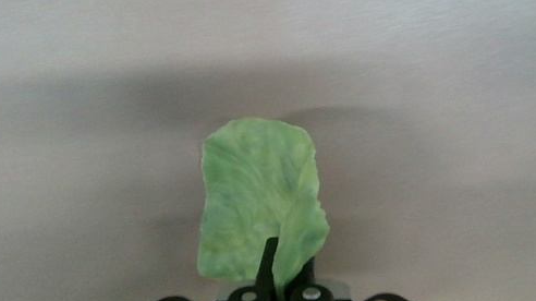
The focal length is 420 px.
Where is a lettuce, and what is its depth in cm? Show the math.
Location: (258, 164)
Opposite edges: (206, 201), (319, 206)
Span in pixels = √((319 - 206)² + (206 - 201)²) = 113 px
Actual span ≈ 4.0 cm
Distance from the camera = focal length × actual span / span in pixels = 420 × 4.0 / 113 = 14.9 cm
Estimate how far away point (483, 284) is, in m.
0.20
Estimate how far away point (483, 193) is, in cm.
19.7
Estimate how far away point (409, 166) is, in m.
0.20
